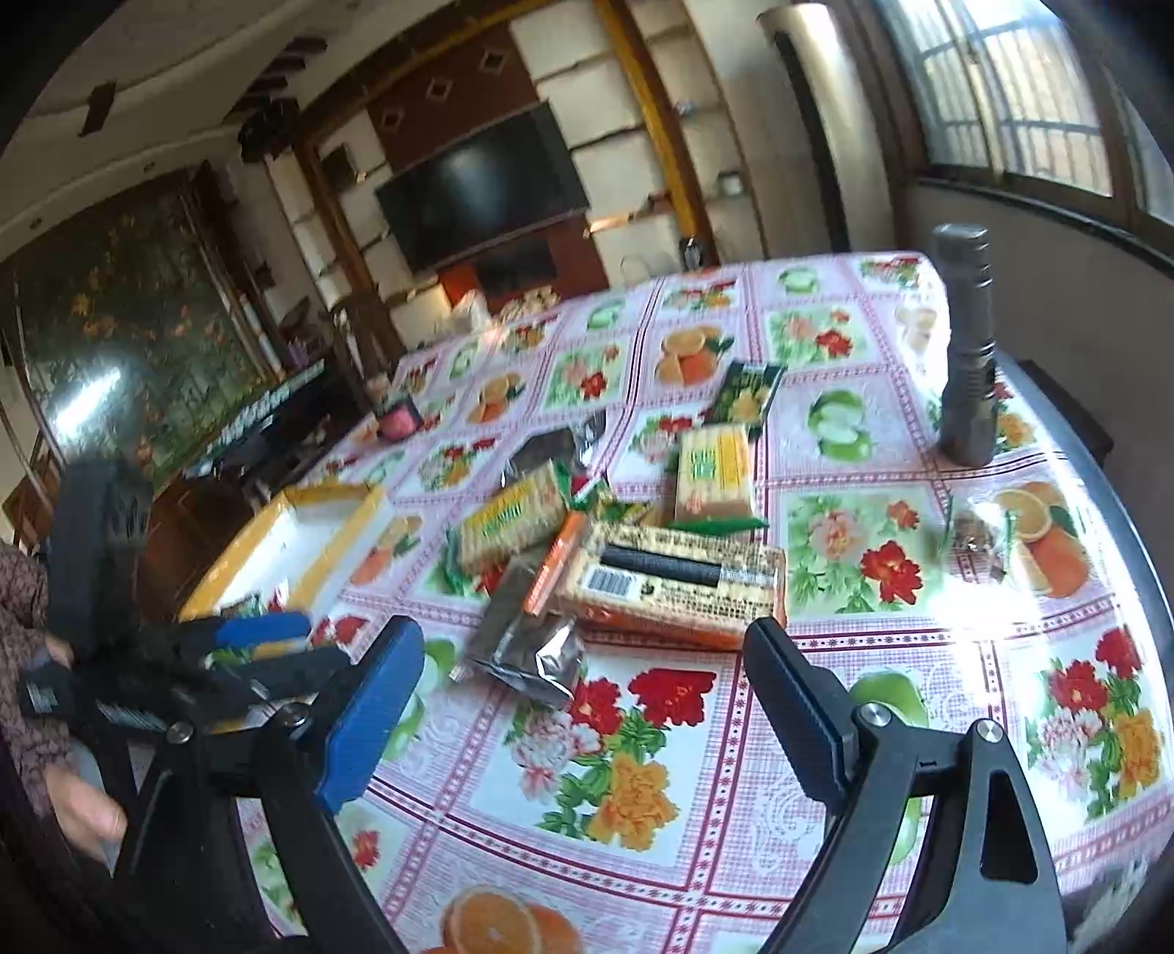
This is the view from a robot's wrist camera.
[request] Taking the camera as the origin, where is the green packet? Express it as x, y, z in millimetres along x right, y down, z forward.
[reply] [135, -83, 345]
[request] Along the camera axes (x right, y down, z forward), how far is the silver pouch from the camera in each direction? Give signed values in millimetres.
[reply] [-27, 74, 213]
